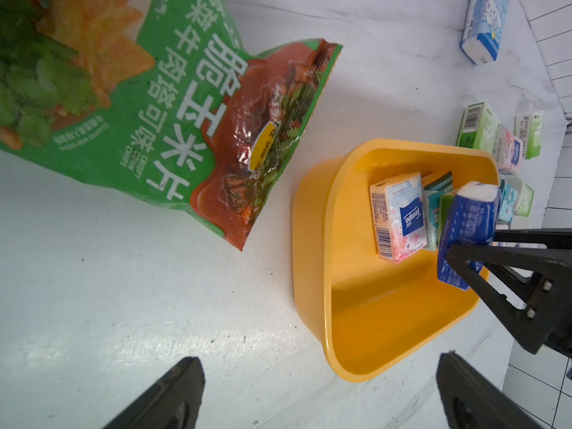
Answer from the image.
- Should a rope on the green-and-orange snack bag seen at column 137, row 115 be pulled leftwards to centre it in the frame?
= no
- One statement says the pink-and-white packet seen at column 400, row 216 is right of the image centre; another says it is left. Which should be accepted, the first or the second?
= the first
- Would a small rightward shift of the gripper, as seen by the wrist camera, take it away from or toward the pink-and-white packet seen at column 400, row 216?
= toward
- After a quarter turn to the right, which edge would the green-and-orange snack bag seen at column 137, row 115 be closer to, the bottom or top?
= top
